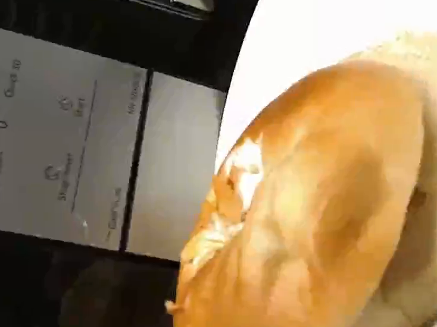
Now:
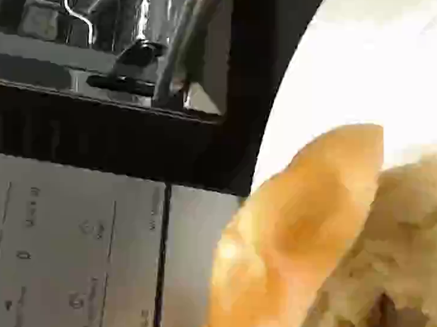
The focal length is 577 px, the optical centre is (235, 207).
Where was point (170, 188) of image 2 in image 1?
[151, 73]
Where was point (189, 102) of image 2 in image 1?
out of view
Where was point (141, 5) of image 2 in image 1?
out of view
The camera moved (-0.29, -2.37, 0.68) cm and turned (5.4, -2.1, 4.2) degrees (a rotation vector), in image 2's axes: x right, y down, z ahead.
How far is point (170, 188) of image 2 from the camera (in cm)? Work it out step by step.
Same point in image 1: (151, 73)
Lens distortion: small
Without the rotation = (151, 73) rotated by (-5.4, 2.1, -4.2) degrees = (166, 135)
Parallax in y = 135 - 188 = -53 px
Pixels from centre = 135 - 207 = -72 px
Depth = (focal length · move down - pixels from centre · move ahead) / parallax = (577 · (-2.37) - (-72) · 0.68) / (-53) = (-1367.49 - (-48.96)) / (-53) = -1318.53 / (-53) = 24.9 cm
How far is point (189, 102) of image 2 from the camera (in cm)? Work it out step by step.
Same point in image 1: out of view, so can't triangulate
Depth by eye ≈ 28.1 cm
